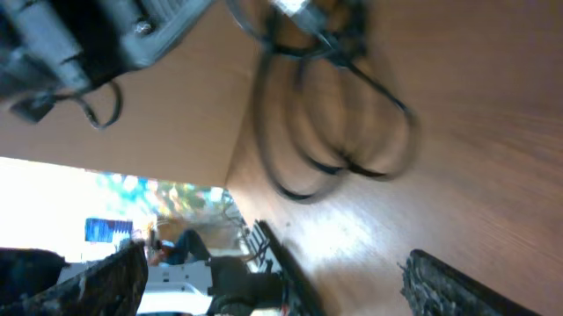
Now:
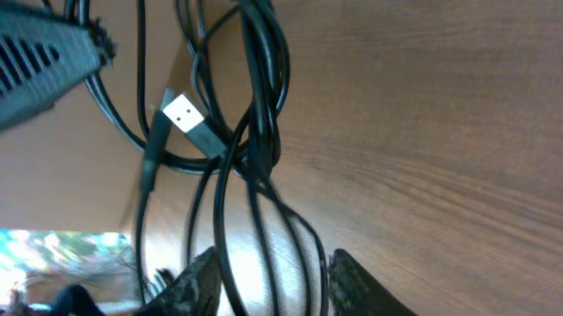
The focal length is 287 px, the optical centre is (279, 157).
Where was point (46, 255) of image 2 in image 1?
[170, 205]
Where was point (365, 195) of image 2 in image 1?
[475, 156]
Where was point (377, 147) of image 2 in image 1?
[496, 103]
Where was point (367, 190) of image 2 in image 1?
[478, 151]
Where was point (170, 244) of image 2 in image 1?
[266, 200]
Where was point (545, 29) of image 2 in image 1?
out of view
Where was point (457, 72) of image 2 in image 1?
out of view
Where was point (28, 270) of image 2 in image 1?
[158, 215]
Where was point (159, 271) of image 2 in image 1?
[257, 222]
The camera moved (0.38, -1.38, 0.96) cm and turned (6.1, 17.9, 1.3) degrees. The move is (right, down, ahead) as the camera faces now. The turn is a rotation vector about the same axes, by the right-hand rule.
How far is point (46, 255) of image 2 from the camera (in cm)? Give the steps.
Match in image 1: (170, 205)
Lens distortion: small
With the camera's turn undone = (170, 205) rotated by (-6.1, -17.9, -1.3) degrees = (46, 255)
Shift in x = 46 - 46 = 0 px, too small to triangulate
Depth ~ 210.5 cm
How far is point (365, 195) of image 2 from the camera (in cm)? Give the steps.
Match in image 1: (475, 156)
Lens distortion: small
With the camera's turn undone = (475, 156) rotated by (-6.1, -17.9, -1.3) degrees = (364, 182)
Shift in y = 182 - 195 = -13 px
Pixels from centre = 182 - 157 = 25 px
Depth = (focal length * move down - pixels from centre * move ahead) / shift = (287 * (-1.38) - 25 * 0.96) / (-13) = (-396.06 - 24) / (-13) = -420.06 / (-13) = 32.3 cm
